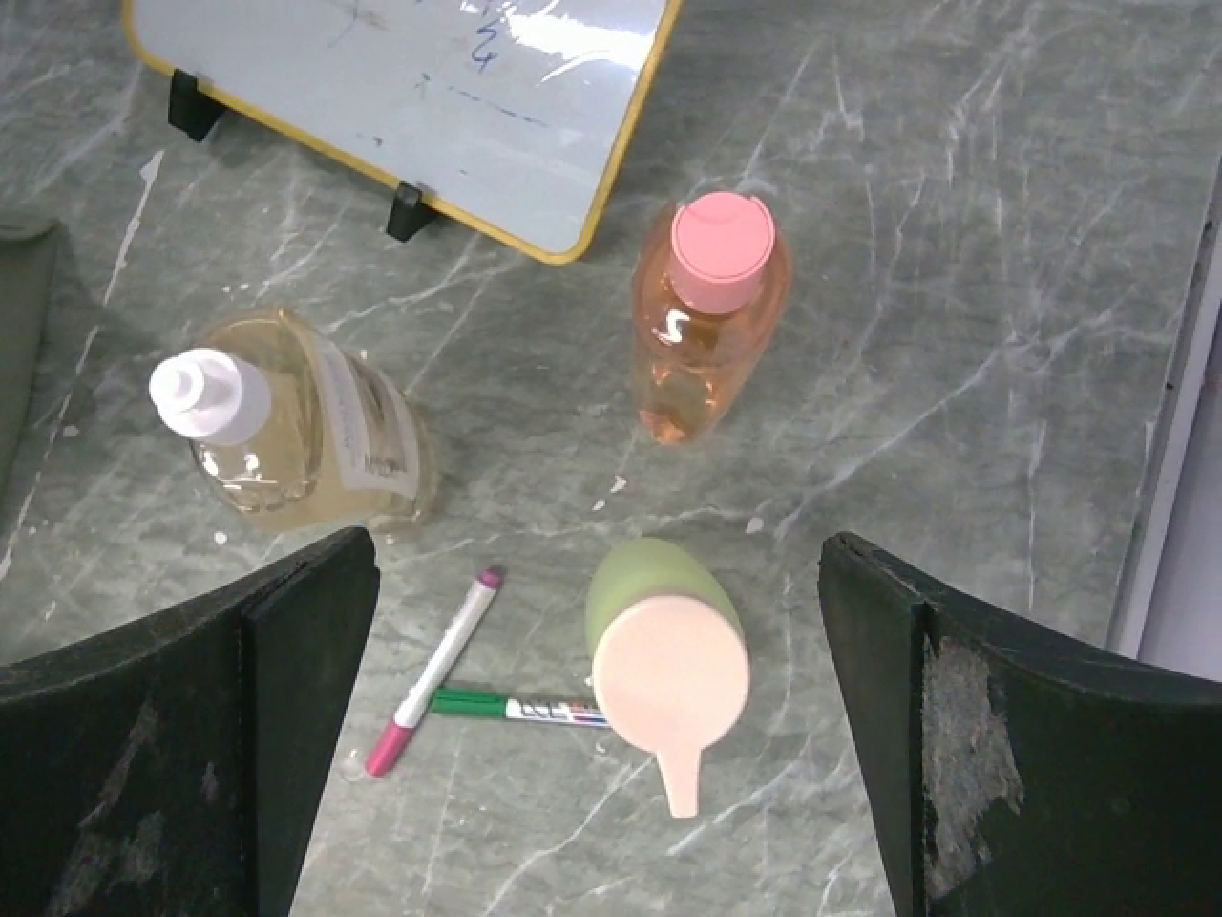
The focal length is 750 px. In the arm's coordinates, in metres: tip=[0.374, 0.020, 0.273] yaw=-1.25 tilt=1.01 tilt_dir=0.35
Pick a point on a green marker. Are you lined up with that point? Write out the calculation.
Green marker: pixel (447, 702)
Spot straight below the gripper: (640, 543)
Error right in the image ≈ -0.104 m
Error up in the image ≈ -0.084 m
Image right, in the arm's axes = (cos(yaw), sin(yaw)) = (cos(-1.25), sin(-1.25)) = (0.315, -0.949)
Image up, in the arm's axes = (-sin(yaw), cos(yaw)) = (0.949, 0.315)
Move = error right × image right + error up × image up = -0.104 × (0.315, -0.949) + (-0.084) × (0.949, 0.315) = (-0.112, 0.072) m
Goal = tip + move = (0.374, 0.020) + (-0.112, 0.072) = (0.262, 0.092) m
Distance to move = √((-0.112)² + 0.072²) = 0.133 m
Lined up (within 0.02 m)? 0.133 ≥ 0.02, so no
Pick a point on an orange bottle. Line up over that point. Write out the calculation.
Orange bottle: pixel (715, 272)
Spot straight below the gripper: (640, 543)
Error right in the image ≈ 0.026 m
Error up in the image ≈ 0.078 m
Image right, in the arm's axes = (cos(yaw), sin(yaw)) = (cos(-1.25), sin(-1.25)) = (0.315, -0.949)
Image up, in the arm's axes = (-sin(yaw), cos(yaw)) = (0.949, 0.315)
Move = error right × image right + error up × image up = 0.026 × (0.315, -0.949) + 0.078 × (0.949, 0.315) = (0.082, 0.000) m
Goal = tip + move = (0.374, 0.020) + (0.082, 0.000) = (0.456, 0.020) m
Distance to move = √(0.082² + 0.000²) = 0.082 m
Lined up before the move (within 0.02 m)? 0.082 ≥ 0.02, so no
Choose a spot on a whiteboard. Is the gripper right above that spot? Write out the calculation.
Whiteboard: pixel (499, 106)
Spot straight below the gripper: (640, 543)
Error right in the image ≈ -0.073 m
Error up in the image ≈ 0.221 m
Image right, in the arm's axes = (cos(yaw), sin(yaw)) = (cos(-1.25), sin(-1.25)) = (0.315, -0.949)
Image up, in the arm's axes = (-sin(yaw), cos(yaw)) = (0.949, 0.315)
Move = error right × image right + error up × image up = -0.073 × (0.315, -0.949) + 0.221 × (0.949, 0.315) = (0.187, 0.139) m
Goal = tip + move = (0.374, 0.020) + (0.187, 0.139) = (0.561, 0.159) m
Distance to move = √(0.187² + 0.139²) = 0.233 m
Lined up (within 0.02 m)? 0.233 ≥ 0.02, so no
